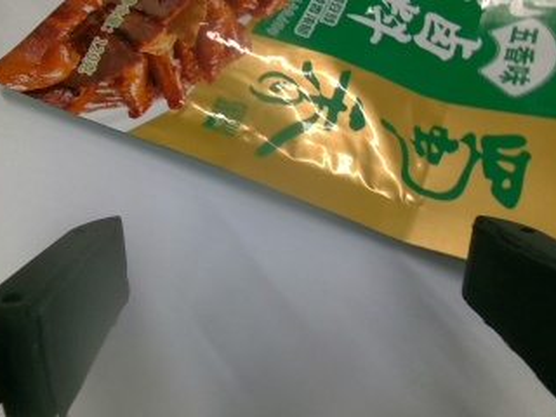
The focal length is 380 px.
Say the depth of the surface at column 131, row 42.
~0.154 meters
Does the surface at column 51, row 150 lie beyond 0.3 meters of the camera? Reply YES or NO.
NO
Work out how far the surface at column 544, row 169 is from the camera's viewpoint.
~0.124 meters
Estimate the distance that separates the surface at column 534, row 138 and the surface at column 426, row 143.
~0.034 meters
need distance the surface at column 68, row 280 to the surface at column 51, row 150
~0.100 meters
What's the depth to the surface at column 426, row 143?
~0.133 meters
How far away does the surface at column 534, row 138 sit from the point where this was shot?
~0.128 meters
